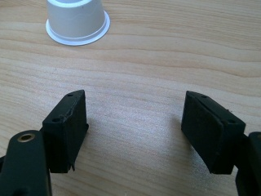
Q1. If I'm looking through this camera, how far away is the surface at (x=53, y=132) (cm)? Digits only.
A1. 6.3

Q2. Please tell me the depth of the white capsule near (x=77, y=19) as seen from the camera. Give it in cm. Digits only.
A2. 12.4

Q3. Please report the distance between the lens and the surface at (x=38, y=149). Give it in cm. Digits only.
A3. 5.5

Q4. Which of the surface at (x=193, y=141) and the surface at (x=198, y=34) is at the greater distance from the camera?
A4. surface at (x=198, y=34)

